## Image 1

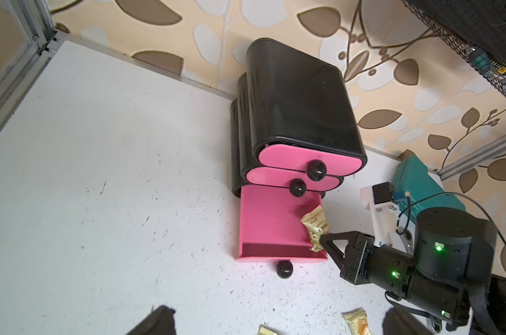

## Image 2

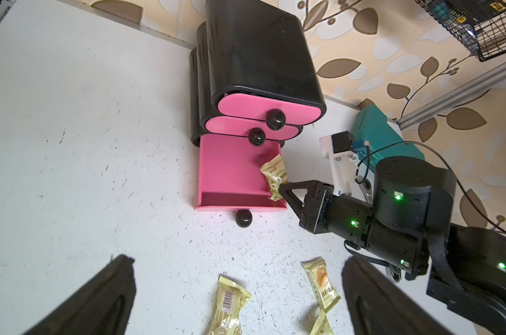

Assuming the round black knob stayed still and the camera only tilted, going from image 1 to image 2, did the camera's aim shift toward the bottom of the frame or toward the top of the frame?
toward the bottom of the frame
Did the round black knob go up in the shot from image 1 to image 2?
yes
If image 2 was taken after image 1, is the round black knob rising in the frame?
yes
